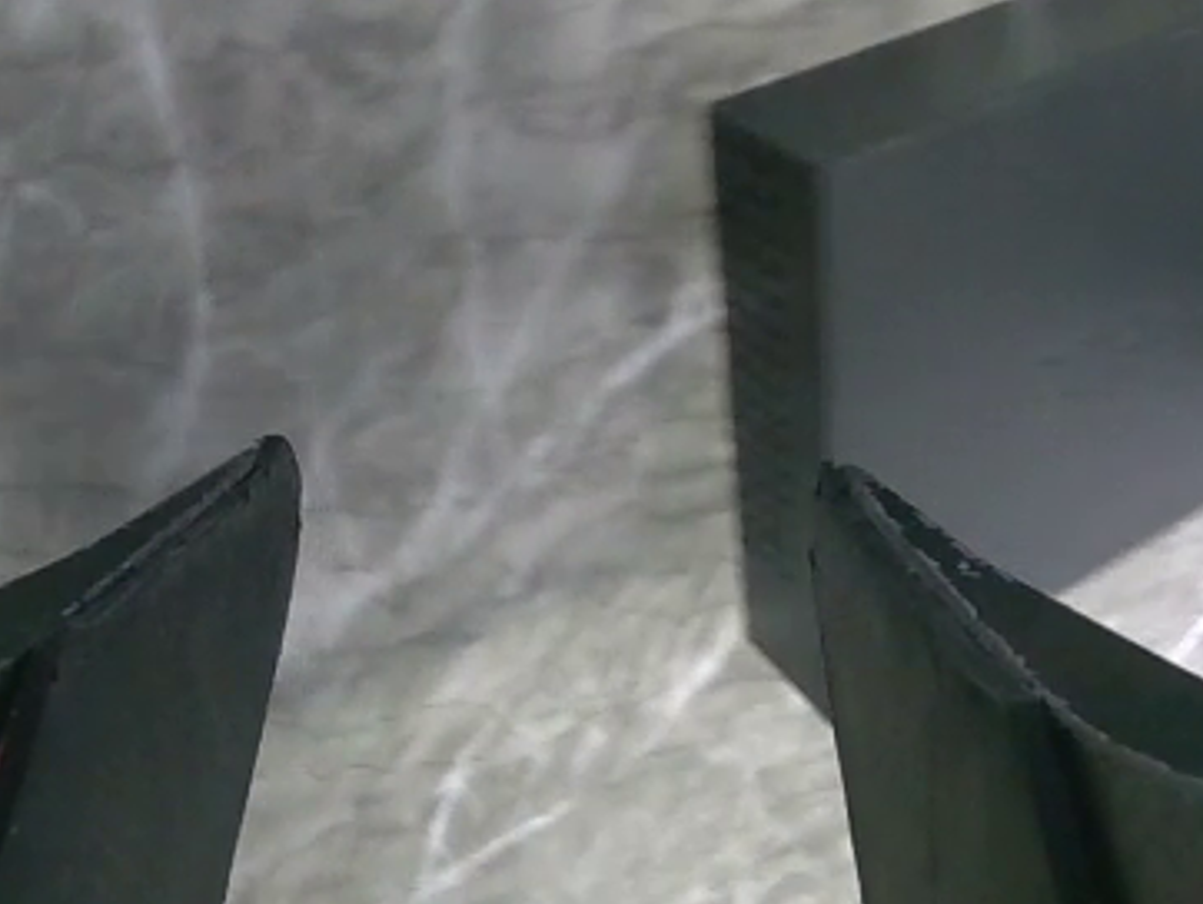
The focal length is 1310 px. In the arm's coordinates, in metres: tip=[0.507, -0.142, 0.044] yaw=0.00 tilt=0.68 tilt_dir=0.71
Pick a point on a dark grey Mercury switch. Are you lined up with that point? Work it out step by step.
Dark grey Mercury switch: pixel (1085, 247)
Spot straight below the gripper: (448, 384)
Error right in the image ≈ 0.087 m
Error up in the image ≈ 0.011 m
Image right, in the arm's axes = (cos(yaw), sin(yaw)) = (cos(0.00), sin(0.00)) = (1.000, 0.000)
Image up, in the arm's axes = (-sin(yaw), cos(yaw)) = (0.000, 1.000)
Move = error right * image right + error up * image up = 0.087 * (1.000, 0.000) + 0.011 * (0.000, 1.000) = (0.087, 0.011) m
Target = tip + move = (0.507, -0.142) + (0.087, 0.011) = (0.594, -0.131) m
Length of the move = sqrt(0.087^2 + 0.011^2) = 0.088 m
Lined up (within 0.02 m)? 0.088 >= 0.02, so no
